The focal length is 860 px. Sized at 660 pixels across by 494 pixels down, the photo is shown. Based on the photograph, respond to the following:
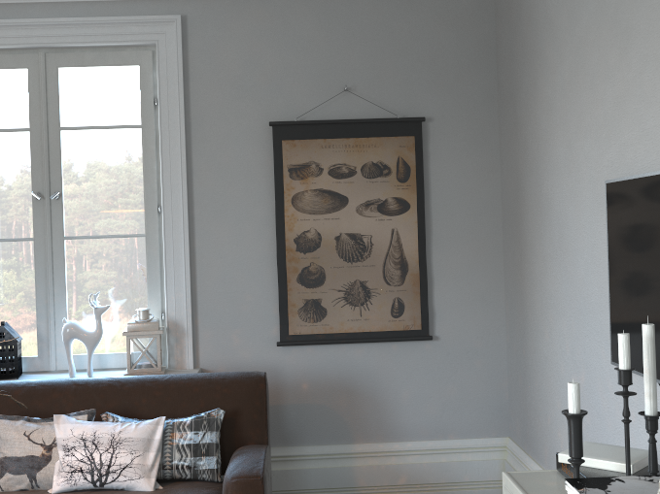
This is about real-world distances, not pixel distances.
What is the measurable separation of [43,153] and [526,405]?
8.83ft

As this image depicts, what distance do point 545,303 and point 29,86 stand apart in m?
2.75

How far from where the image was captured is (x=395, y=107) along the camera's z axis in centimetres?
440

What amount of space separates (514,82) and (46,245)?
2455 millimetres

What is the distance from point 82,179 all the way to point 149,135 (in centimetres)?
41

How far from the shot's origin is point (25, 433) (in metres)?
3.51

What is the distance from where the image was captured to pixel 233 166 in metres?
4.37

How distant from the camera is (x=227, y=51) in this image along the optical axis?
4.36 m

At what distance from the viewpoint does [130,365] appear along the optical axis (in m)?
4.20

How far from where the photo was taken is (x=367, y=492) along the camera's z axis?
4.38 m

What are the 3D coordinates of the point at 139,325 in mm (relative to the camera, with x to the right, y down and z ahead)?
(-926, 382, 4191)

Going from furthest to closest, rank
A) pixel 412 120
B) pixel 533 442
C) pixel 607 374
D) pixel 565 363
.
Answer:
pixel 412 120 > pixel 533 442 > pixel 565 363 > pixel 607 374

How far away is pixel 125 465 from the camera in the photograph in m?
3.41

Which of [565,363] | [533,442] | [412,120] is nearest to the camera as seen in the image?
[565,363]

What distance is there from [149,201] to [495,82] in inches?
73.9

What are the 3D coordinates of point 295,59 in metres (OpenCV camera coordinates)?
(-0.18, -0.96, 4.38)

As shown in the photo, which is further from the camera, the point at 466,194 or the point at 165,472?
the point at 466,194

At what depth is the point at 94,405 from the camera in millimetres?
3742

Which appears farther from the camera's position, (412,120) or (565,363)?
(412,120)

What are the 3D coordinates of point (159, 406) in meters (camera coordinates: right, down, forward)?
(-0.74, 0.69, 3.75)

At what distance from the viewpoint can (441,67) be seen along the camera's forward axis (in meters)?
4.41

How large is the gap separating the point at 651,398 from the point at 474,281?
2.41 metres

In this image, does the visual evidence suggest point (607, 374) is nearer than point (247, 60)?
Yes
